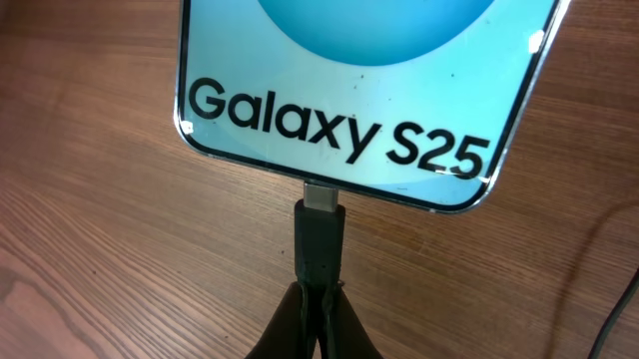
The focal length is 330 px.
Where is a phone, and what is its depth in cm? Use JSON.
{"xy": [355, 95], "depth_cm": 6.3}
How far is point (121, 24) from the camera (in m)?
0.486
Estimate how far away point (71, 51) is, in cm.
51.4
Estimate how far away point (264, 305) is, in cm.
31.2
